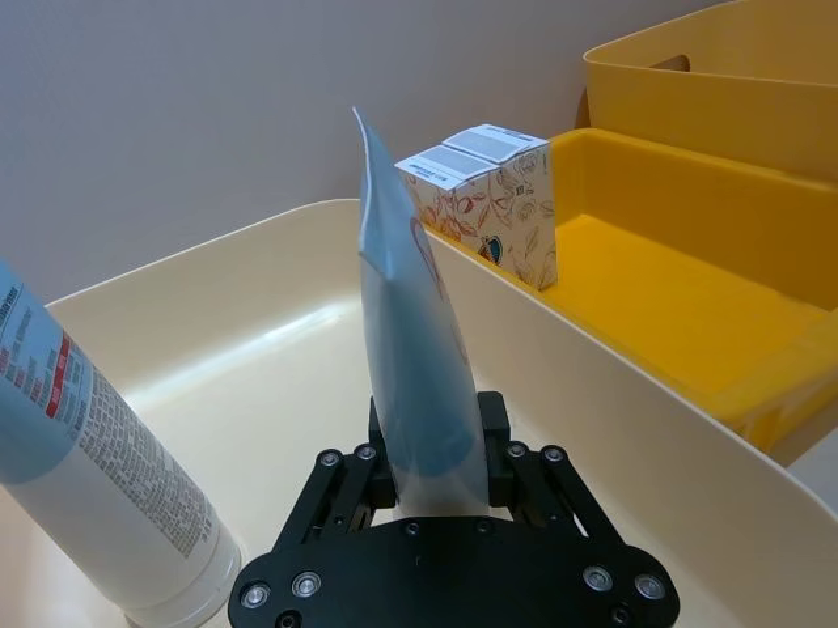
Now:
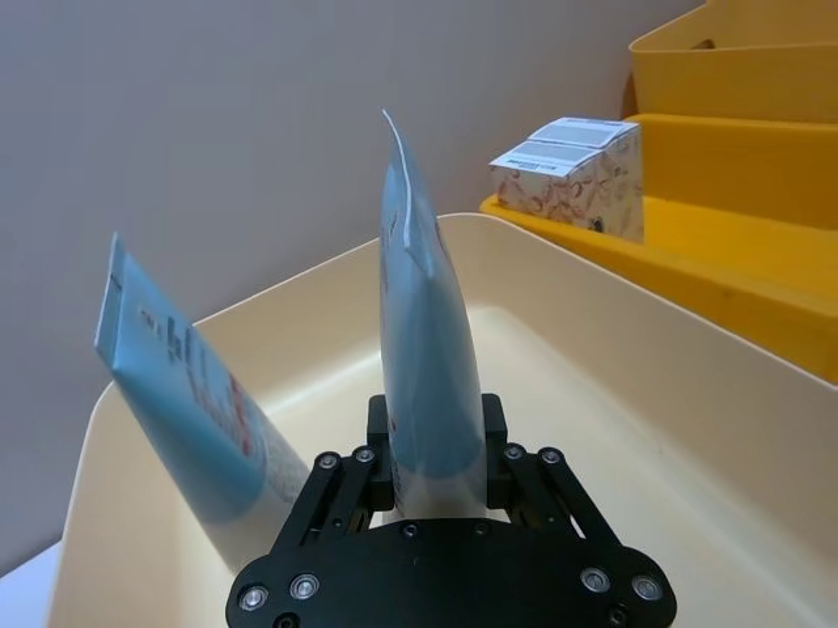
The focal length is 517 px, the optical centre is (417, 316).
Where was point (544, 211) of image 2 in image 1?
[437, 223]
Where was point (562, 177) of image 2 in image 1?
[448, 190]
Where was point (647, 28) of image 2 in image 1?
[612, 36]
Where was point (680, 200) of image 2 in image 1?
[617, 224]
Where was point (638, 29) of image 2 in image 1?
[601, 36]
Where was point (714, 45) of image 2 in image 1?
[689, 65]
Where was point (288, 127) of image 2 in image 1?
[178, 104]
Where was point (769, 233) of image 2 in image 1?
[690, 272]
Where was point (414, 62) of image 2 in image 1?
[328, 48]
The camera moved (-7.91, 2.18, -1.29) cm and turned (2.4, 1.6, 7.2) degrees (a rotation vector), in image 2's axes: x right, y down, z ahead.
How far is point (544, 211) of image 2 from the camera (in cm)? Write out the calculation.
In image 1: (437, 223)
Lens distortion: small
Corrected for the turn = (437, 223) rotated by (-2.4, -1.6, -7.2) degrees = (412, 244)
Parallax in x = 412 − 544 = -132 px
Pixels from centre = 412 − 417 = -5 px
Depth = (focal length × move right − pixels from centre × move ahead) ÷ parallax = (517 × (-7.91) − (-5) × (-1.29)) ÷ (-132) = (-4089.47 − 6.45) ÷ (-132) = -4095.92 ÷ (-132) = 31.0 cm
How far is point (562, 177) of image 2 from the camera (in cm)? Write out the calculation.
In image 1: (448, 190)
Lens distortion: small
Corrected for the turn = (448, 190) rotated by (-2.4, -1.6, -7.2) degrees = (419, 211)
Parallax in x = 419 − 562 = -143 px
Pixels from centre = 419 − 417 = 2 px
Depth = (focal length × move right − pixels from centre × move ahead) ÷ parallax = (517 × (-7.91) − 2 × (-1.29)) ÷ (-143) = (-4089.47 − (-2.58)) ÷ (-143) = -4086.89 ÷ (-143) = 28.6 cm
